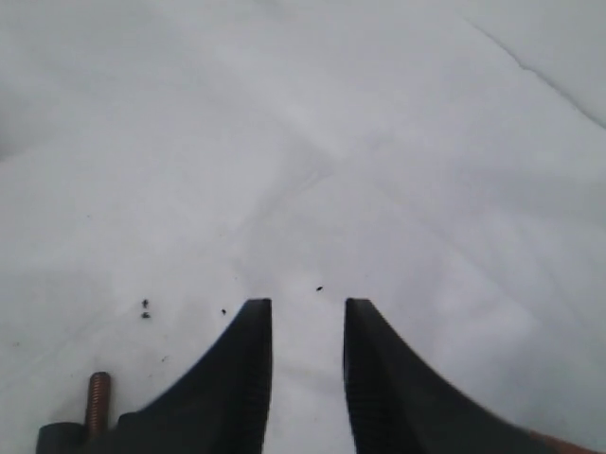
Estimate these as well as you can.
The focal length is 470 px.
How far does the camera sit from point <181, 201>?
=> Looks like 29.8 cm.
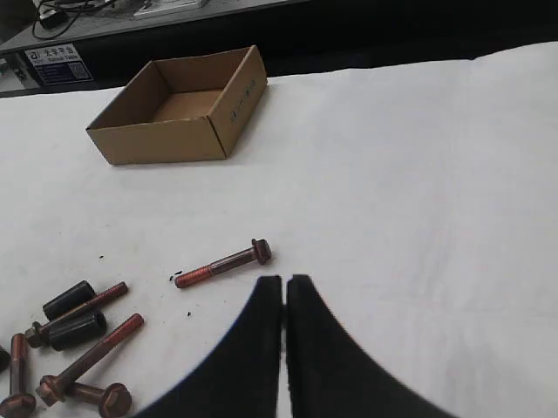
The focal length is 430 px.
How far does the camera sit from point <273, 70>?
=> Looks like 58.7 cm.
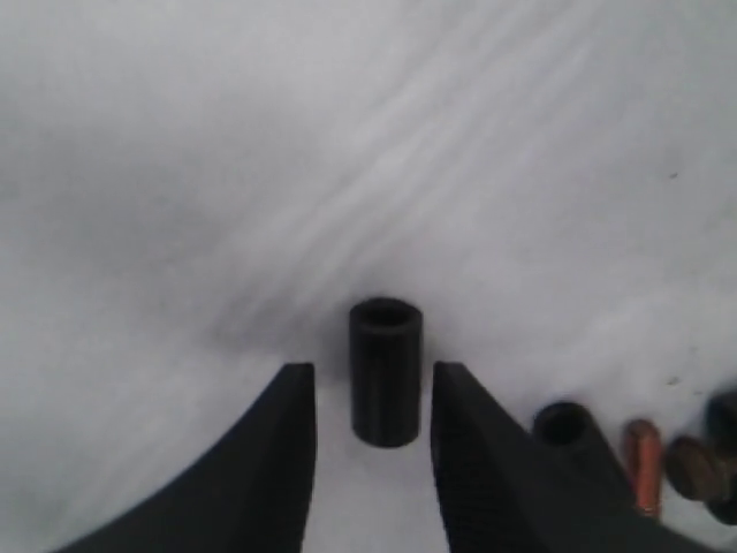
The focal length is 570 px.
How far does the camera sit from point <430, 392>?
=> Looks like 15.4 cm.
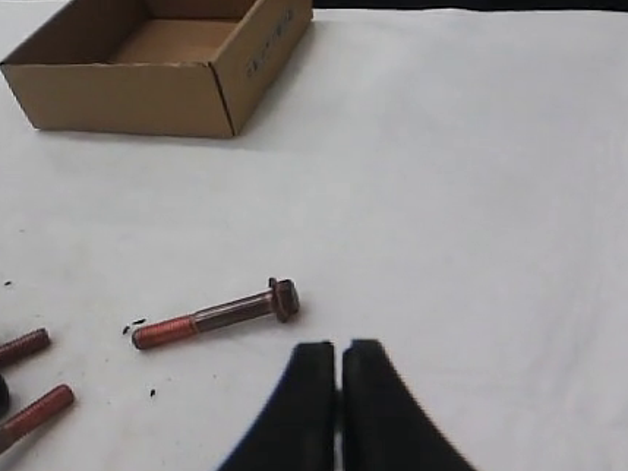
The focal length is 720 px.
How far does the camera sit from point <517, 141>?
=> Looks like 38.3 cm.
